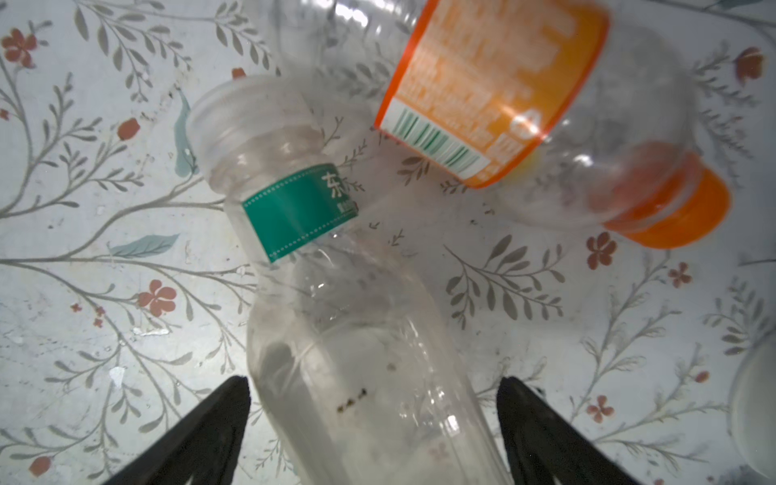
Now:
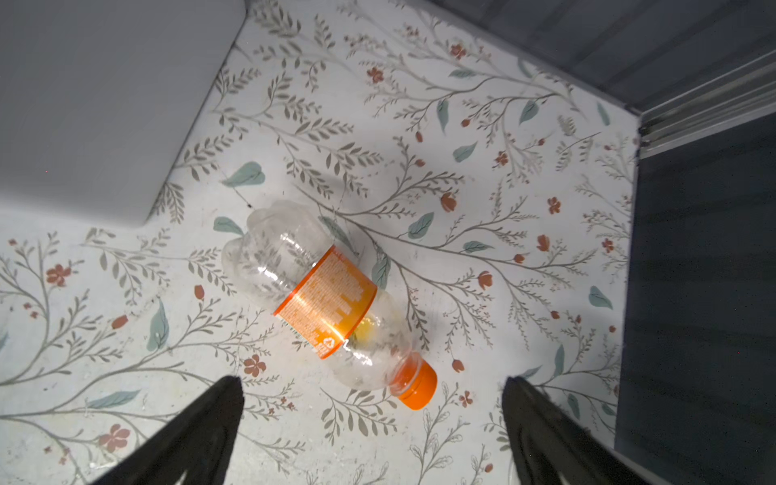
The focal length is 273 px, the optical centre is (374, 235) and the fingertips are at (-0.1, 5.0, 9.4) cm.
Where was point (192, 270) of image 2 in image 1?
[225, 40]
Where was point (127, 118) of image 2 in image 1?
out of view
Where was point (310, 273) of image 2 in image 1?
out of view
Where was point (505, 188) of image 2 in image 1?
out of view
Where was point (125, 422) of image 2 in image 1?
[167, 278]
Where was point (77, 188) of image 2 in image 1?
out of view
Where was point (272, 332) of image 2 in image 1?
[364, 154]
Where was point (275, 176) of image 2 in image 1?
out of view
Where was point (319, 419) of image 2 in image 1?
[443, 291]
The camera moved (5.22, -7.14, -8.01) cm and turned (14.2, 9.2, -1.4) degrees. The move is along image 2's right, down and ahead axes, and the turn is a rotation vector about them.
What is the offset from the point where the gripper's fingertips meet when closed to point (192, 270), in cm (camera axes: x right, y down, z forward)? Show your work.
In image 1: (225, 40)
Lens distortion: small
With the camera's turn undone = (225, 40) rotated by (-14.2, -9.2, 1.4) degrees = (192, 112)
Disparity in y = 112 - 270 = -158 px
Pixels from centre = 112 - 235 = -123 px
Depth = (focal length * move down - pixels from centre * move ahead) / disparity = (273 * (-7.14) - (-123) * (-8.01)) / (-158) = (-1949.22 - 985.23) / (-158) = -2934.45 / (-158) = 18.6 cm
Right of the camera ~ -12.3 cm
Down from the camera ~ 2.2 cm
Offset = (right, down, depth) - fingertips = (-12.3, 2.2, 18.6) - (-0.1, 5.0, 9.4) = (-12.2, -2.8, 9.2) cm
Between the fingers? no
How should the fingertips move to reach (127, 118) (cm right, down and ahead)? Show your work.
In image 1: out of view, so can't triangulate
Depth by eye ~ 14.4 cm
Right of the camera ~ -13.1 cm
Down from the camera ~ -5.8 cm
Offset = (right, down, depth) - fingertips = (-13.1, -5.8, 14.4) - (-0.1, 5.0, 9.4) = (-13.0, -10.8, 5.0) cm
Between the fingers? no
